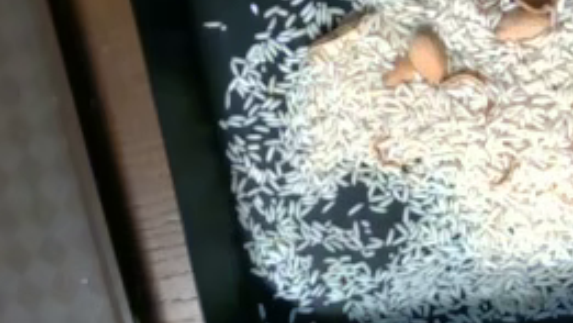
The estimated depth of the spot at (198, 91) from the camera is 11 inches.
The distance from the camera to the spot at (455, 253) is 11 inches.
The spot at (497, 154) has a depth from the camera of 10 inches.
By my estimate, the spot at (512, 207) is 11 inches from the camera.
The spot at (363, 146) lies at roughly 11 inches from the camera.
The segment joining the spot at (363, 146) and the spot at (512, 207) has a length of 2 inches.
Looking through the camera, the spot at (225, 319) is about 11 inches away.
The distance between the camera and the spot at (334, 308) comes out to 11 inches.
